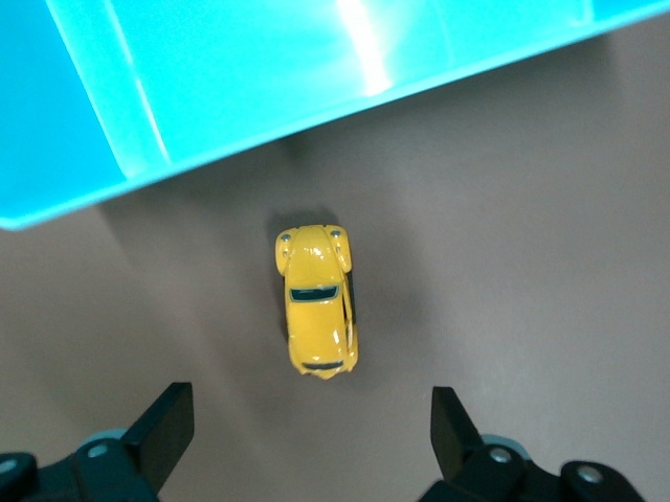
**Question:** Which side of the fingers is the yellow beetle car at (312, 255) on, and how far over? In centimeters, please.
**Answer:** Roughly 0.6 cm to the left.

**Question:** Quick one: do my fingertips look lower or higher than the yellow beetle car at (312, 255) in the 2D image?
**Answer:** The fingertips are lower in the 2D image.

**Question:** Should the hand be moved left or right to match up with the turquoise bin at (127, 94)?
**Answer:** Left, that's it.

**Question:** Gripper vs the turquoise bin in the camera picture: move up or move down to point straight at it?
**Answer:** Up in the wrist-cam view.

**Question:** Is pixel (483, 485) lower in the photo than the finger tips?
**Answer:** Yes.

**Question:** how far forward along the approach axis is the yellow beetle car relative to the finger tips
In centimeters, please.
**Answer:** 9.0 cm in the pointing direction.

